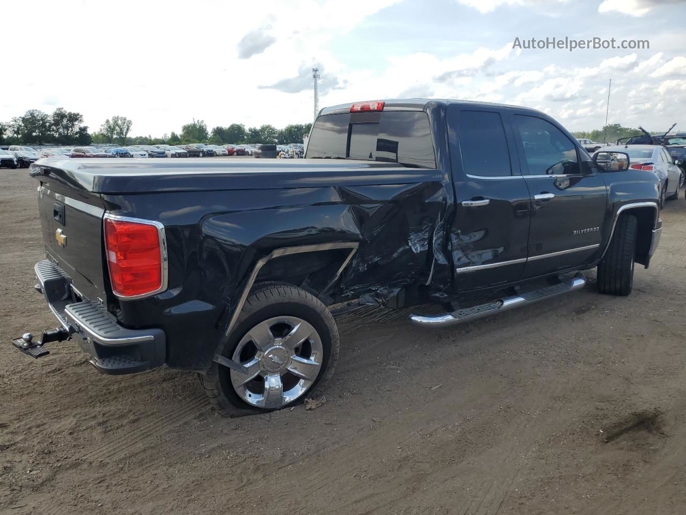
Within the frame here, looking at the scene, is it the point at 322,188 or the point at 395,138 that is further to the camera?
the point at 395,138

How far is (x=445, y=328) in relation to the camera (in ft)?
16.2

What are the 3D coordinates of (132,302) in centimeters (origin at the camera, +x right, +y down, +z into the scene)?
(-109, 23, 271)

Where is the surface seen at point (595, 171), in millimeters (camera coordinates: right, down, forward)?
(2455, -830, 5105)

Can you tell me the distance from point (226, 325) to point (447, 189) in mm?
1919

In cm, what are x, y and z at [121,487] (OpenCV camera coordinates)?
(-114, 118, 270)

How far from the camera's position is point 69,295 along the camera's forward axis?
3496 mm

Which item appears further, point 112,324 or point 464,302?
point 464,302

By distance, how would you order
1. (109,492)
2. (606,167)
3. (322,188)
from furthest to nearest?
(606,167) → (322,188) → (109,492)

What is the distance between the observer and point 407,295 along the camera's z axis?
13.7 ft

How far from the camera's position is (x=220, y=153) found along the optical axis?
204 feet

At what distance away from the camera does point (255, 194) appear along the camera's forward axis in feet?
9.77

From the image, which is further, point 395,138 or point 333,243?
point 395,138

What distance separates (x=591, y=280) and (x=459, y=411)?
3.83 m

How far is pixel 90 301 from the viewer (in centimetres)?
308

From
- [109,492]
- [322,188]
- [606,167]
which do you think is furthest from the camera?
[606,167]

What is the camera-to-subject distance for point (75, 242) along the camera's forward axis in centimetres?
310

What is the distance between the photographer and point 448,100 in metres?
4.17

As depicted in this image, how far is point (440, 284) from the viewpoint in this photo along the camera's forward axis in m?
4.09

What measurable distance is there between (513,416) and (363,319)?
1979mm

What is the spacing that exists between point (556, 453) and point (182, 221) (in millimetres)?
2440

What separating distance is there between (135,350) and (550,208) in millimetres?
3561

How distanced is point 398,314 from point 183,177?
120 inches
